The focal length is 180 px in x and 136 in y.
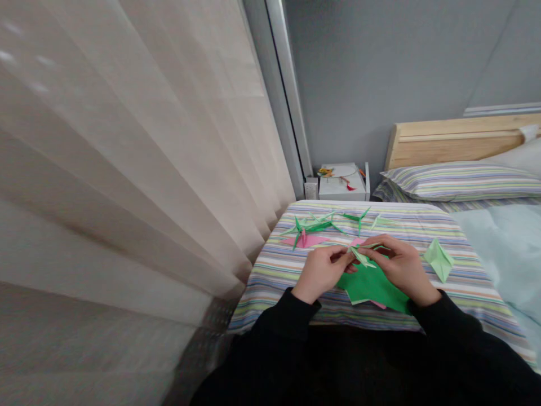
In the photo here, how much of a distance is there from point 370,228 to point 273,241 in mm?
274

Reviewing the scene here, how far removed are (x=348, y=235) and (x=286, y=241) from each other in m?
0.167

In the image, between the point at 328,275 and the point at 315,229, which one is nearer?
the point at 328,275

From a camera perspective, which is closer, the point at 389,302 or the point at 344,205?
the point at 389,302

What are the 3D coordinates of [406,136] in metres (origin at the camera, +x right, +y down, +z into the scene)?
(0.785, -0.524, 0.898)

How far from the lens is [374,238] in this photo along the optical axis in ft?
0.885

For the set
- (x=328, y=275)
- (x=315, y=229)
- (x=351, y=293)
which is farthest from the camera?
(x=315, y=229)

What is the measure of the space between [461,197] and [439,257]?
0.637 metres

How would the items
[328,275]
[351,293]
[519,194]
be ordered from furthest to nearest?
[519,194] → [351,293] → [328,275]

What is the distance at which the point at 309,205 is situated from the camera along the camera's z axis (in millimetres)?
592

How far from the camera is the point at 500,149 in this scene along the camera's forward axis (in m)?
0.752

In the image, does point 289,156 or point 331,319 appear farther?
point 289,156

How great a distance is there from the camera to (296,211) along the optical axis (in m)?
0.584

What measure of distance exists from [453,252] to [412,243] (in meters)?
0.087

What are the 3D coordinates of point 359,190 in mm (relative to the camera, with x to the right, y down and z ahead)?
(436, -87, 816)

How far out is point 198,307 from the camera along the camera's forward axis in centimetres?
35.5

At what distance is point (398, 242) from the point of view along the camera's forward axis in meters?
0.238

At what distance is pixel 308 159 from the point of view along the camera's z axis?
991 millimetres

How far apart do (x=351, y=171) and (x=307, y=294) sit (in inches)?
38.41

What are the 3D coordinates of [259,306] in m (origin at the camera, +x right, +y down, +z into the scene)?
(-0.022, 0.301, 0.407)

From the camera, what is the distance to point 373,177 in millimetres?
1241

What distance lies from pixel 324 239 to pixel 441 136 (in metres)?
1.133

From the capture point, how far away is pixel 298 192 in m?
1.026
